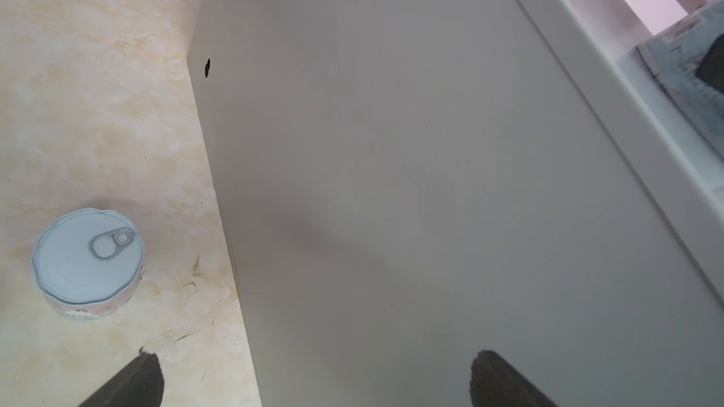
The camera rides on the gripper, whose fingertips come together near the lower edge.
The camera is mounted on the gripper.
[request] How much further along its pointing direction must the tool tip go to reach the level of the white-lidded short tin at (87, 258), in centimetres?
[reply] 14.8
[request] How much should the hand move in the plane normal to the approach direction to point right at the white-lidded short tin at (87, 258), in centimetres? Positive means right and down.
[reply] -17.5, 7.6
